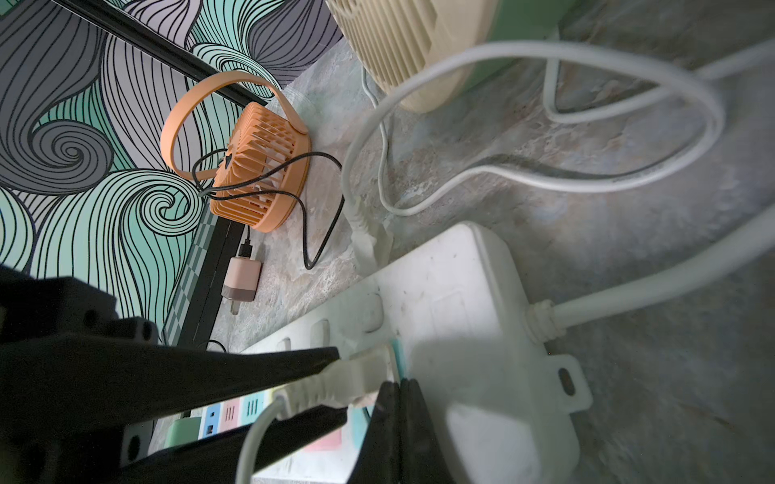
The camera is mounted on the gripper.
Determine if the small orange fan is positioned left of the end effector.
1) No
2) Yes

2) Yes

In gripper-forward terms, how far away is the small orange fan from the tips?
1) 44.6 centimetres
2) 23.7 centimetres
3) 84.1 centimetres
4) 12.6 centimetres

2) 23.7 centimetres

